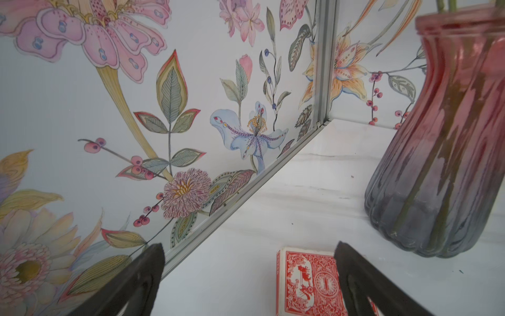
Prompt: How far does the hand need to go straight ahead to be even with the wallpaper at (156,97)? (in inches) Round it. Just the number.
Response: 7

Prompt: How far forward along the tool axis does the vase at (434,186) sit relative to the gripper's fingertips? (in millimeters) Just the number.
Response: 85

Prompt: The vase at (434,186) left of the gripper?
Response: no

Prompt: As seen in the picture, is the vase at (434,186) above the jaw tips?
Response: yes

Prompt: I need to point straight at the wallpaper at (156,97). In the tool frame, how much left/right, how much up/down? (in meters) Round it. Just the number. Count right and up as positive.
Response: -0.13, 0.04

